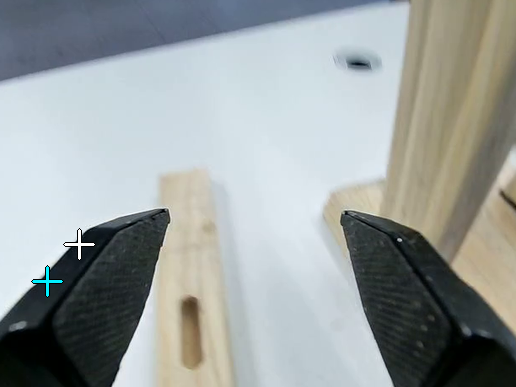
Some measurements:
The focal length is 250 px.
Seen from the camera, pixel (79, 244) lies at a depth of 6.4 cm.
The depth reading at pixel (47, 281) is 5.4 cm.
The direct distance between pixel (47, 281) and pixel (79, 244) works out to 1.2 cm.
